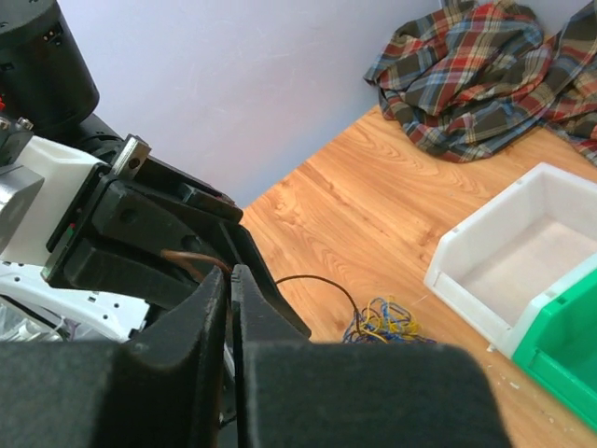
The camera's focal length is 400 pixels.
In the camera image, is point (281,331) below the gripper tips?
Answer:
Yes.
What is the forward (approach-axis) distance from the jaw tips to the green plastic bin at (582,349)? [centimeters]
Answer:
7.2cm or so.
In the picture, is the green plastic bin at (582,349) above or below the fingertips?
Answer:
In the picture, the green plastic bin at (582,349) is below the fingertips.
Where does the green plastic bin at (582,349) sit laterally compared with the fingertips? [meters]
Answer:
0.324m right, roughly.
